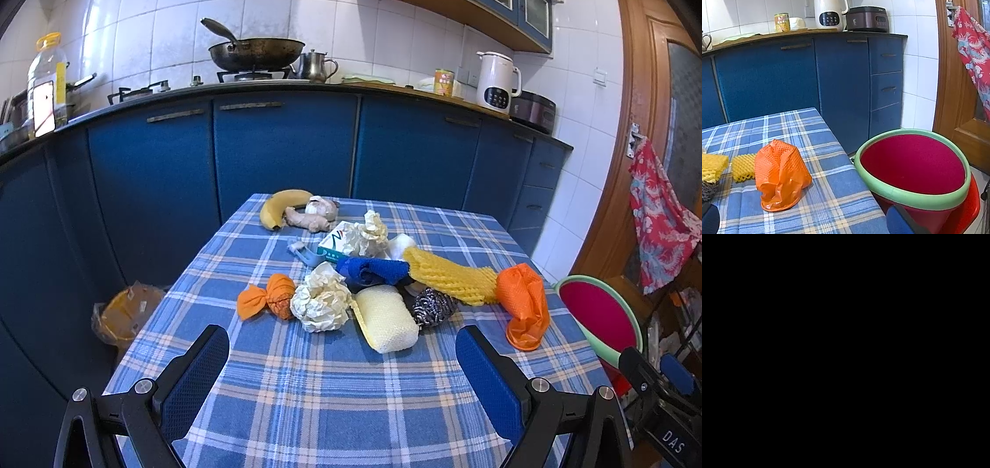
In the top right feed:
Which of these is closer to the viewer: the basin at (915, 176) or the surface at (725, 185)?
The surface at (725, 185)

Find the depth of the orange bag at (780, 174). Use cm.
About 24.1 cm

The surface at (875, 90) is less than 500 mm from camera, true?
No

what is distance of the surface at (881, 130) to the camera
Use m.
About 1.461 m

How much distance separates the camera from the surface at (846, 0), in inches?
About 42.8 in

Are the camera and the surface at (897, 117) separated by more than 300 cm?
No

